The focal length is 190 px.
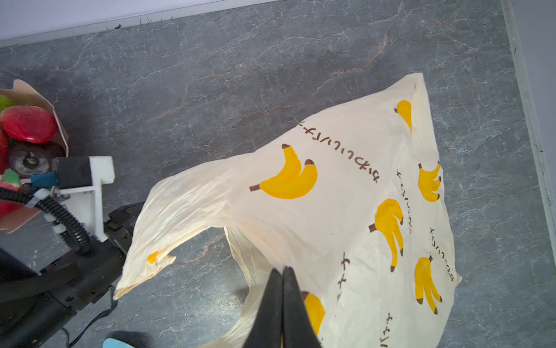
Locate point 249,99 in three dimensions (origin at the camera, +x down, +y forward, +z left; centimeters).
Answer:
(-12.2, 37.5, 5.9)

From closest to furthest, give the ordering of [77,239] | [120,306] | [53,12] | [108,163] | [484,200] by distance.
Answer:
[77,239] → [108,163] → [484,200] → [120,306] → [53,12]

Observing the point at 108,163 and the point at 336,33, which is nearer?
the point at 108,163

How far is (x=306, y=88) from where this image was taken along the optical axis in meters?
0.370

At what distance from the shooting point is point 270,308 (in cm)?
6.8

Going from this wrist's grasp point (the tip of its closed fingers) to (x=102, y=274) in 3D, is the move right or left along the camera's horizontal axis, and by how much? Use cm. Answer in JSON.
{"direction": "left", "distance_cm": 19.3}

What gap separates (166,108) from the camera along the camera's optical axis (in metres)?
0.384

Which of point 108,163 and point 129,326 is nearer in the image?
point 108,163

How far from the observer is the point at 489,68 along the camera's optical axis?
354 millimetres

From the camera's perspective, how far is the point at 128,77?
1.292ft

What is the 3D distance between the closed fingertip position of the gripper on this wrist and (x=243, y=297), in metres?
0.311

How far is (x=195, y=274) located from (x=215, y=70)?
364mm

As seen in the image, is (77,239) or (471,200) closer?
(77,239)

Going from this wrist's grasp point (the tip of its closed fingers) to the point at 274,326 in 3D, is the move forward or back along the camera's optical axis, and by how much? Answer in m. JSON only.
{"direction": "back", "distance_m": 0.033}

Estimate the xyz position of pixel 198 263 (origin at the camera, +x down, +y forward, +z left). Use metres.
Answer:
(0.164, 0.358, 0.151)

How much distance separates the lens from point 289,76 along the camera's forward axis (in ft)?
1.225

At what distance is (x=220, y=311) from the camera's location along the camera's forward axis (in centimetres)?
35.0

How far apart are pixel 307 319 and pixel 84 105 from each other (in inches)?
21.66

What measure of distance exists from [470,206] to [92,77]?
754mm

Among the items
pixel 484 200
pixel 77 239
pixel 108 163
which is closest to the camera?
pixel 77 239

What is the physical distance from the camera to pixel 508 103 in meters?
0.348

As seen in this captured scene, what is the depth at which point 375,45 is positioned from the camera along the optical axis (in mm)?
368

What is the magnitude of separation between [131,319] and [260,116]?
424mm

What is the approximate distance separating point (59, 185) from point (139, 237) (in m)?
0.121

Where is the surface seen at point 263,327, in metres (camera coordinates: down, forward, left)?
(0.046, 0.061, 0.005)

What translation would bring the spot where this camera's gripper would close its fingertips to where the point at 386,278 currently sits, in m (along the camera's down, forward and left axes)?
(0.037, 0.070, -0.090)

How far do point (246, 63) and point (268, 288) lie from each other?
388mm
